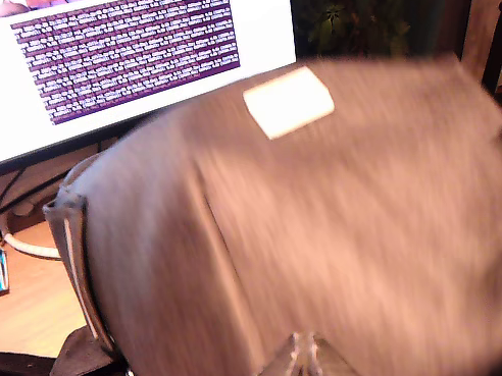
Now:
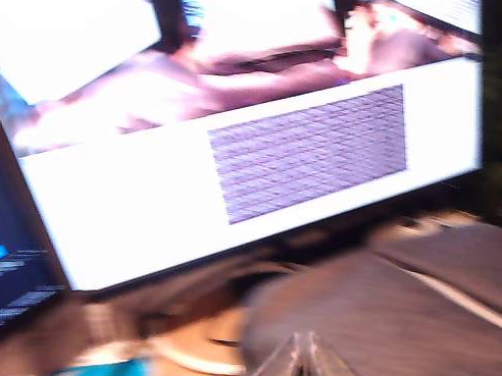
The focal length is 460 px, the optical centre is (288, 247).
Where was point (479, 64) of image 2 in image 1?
out of view
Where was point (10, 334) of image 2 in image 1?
out of view
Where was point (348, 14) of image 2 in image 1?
out of view
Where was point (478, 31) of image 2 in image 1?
out of view
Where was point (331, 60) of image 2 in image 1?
out of view
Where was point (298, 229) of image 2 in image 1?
[130, 121]
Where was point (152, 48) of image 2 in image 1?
out of view
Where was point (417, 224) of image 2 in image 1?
hidden
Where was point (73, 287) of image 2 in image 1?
out of view
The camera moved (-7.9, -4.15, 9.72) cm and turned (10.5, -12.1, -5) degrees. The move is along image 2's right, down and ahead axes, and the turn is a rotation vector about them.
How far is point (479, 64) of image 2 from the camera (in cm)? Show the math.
In image 1: out of view, so can't triangulate
Depth: about 59.0 cm
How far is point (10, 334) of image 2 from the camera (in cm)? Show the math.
In image 1: out of view, so can't triangulate
Depth: about 41.6 cm
